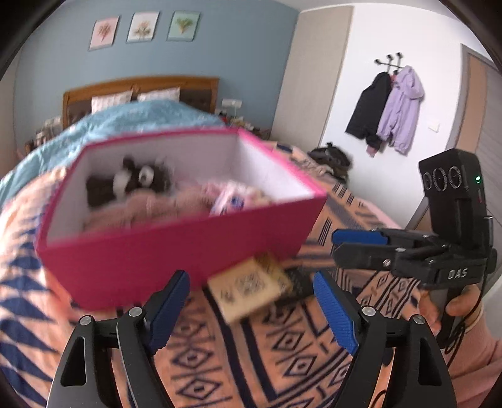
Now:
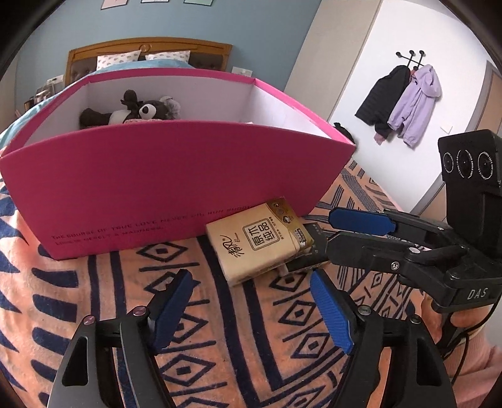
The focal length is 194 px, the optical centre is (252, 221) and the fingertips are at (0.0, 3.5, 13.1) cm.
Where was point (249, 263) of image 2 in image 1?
[243, 307]
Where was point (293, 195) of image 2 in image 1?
[278, 245]
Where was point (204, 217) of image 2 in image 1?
[204, 274]
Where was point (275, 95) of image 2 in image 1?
[258, 148]
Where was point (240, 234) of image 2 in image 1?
[234, 285]
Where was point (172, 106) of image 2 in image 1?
[166, 170]
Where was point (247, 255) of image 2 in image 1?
[241, 300]
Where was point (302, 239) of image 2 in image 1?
[283, 285]
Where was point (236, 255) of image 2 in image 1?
[232, 301]
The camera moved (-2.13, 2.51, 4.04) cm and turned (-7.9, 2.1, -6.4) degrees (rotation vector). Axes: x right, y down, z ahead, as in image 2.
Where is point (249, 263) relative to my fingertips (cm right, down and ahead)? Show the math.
Match in image 1: (243, 307)
Lens distortion: too large to triangulate
Estimated depth ≈ 13.5 cm
Right of the camera = (x − centre x) × depth / focal length = (249 − 252) × 13.5 / 194 = -0.2 cm
Down from the camera = (y − centre y) × depth / focal length = (263 − 221) × 13.5 / 194 = 2.9 cm
Offset = (right, down, depth) − fingertips = (-0.2, 2.9, 13.5) − (0.0, 3.5, 13.1) = (-0.2, -0.6, 0.4) cm
Is that point where the fingertips would close? maybe
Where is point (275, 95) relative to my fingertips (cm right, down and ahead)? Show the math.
Match in image 1: (258, 148)
Lens distortion: too large to triangulate
Estimated depth ≈ 24.7 cm
Right of the camera ≈ 3.4 cm
Down from the camera ≈ -19.1 cm
Offset = (right, down, depth) − fingertips = (3.4, -19.1, 24.7) − (0.0, 3.5, 13.1) = (3.4, -22.6, 11.6) cm
Is that point where the fingertips would close? no
